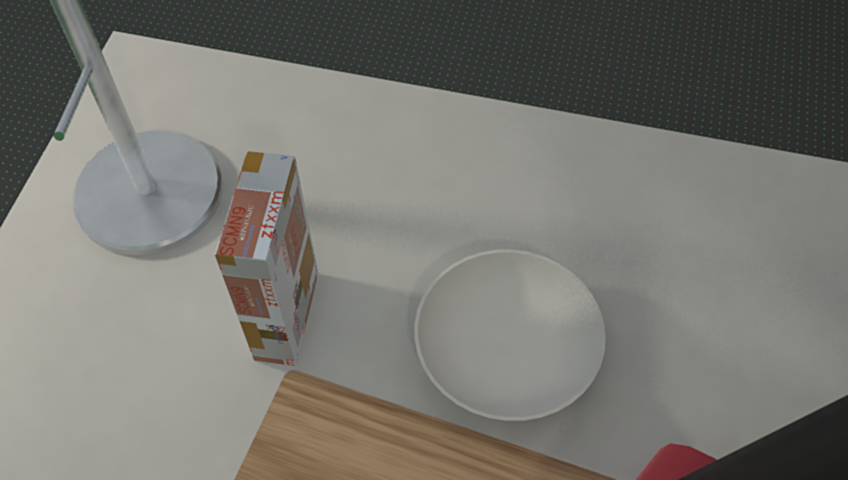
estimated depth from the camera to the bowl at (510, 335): 81.5 cm
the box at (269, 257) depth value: 66.5 cm
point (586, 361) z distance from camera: 78.1 cm
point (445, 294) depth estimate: 81.5 cm
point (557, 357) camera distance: 80.3 cm
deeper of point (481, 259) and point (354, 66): Point (354, 66)
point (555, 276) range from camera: 81.8 cm
